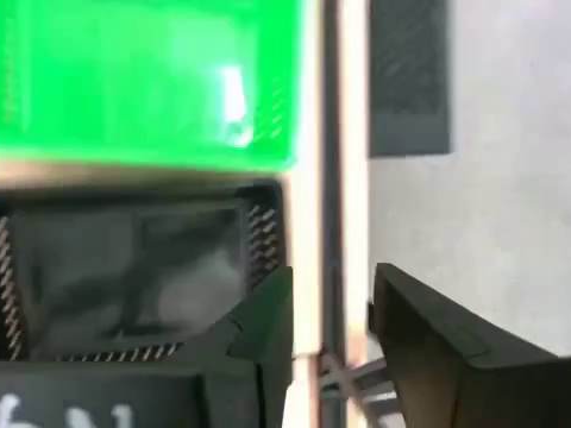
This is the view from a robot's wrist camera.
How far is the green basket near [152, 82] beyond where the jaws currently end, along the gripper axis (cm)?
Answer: Around 18.4 cm
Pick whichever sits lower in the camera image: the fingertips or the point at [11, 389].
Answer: The point at [11, 389]
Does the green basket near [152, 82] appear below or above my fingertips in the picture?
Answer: Above
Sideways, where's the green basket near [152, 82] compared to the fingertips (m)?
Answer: Left: 0.108 m
